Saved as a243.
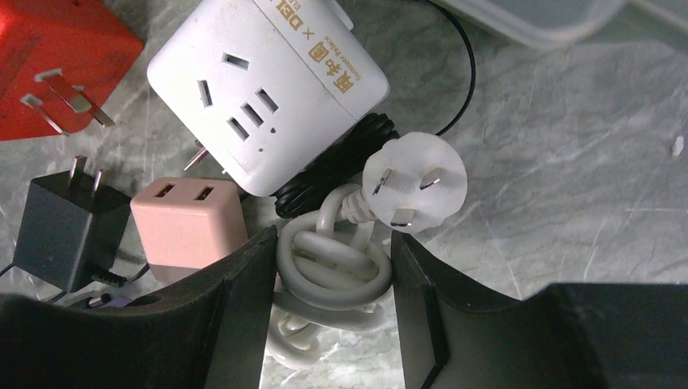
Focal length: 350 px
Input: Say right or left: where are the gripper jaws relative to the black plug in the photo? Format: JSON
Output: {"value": "right"}
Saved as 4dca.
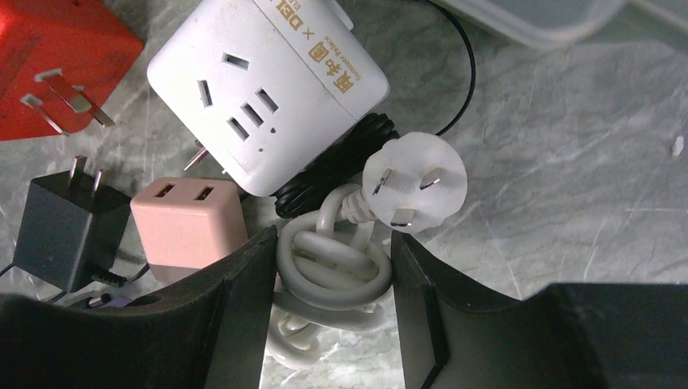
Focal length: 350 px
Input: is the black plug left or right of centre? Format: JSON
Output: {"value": "left"}
